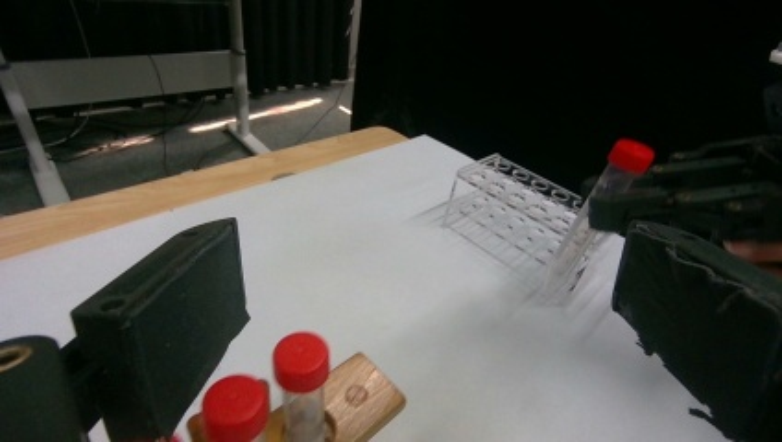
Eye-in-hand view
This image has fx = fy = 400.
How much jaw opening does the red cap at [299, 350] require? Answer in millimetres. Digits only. 19
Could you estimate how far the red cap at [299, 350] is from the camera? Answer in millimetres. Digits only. 148
